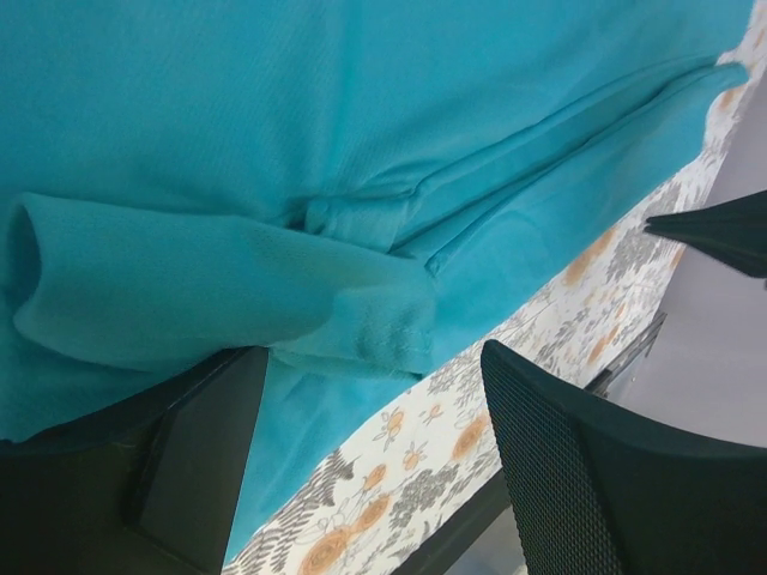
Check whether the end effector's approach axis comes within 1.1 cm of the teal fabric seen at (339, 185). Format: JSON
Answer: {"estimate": false}
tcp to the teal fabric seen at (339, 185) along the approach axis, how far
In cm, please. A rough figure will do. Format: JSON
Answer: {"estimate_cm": 5}
